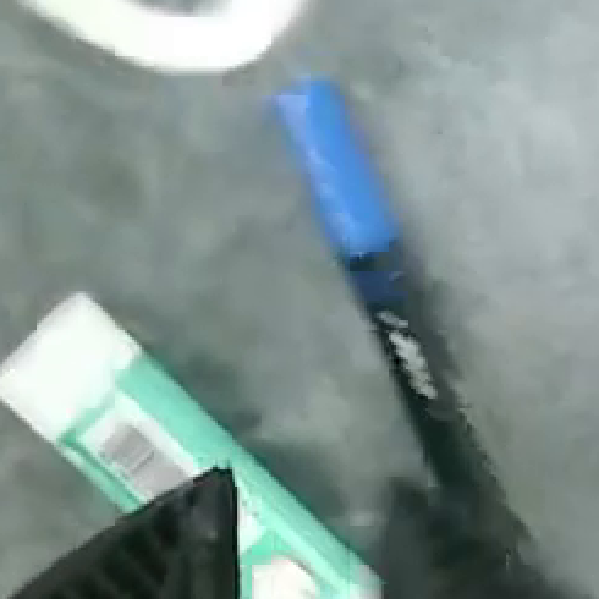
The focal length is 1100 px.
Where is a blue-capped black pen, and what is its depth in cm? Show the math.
Pixel: (328, 147)
Endpoints: (299, 82), (480, 507)
Size in the image = sqrt((480 - 299)^2 + (507 - 82)^2) = 462 px
Actual size: about 7.3 cm
Depth = focal length * actual size / size in the image = 1100 * 7.3 / 462 = 17.4 cm
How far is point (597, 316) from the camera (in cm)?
17.9
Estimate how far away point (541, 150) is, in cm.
17.3
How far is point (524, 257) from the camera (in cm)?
17.7
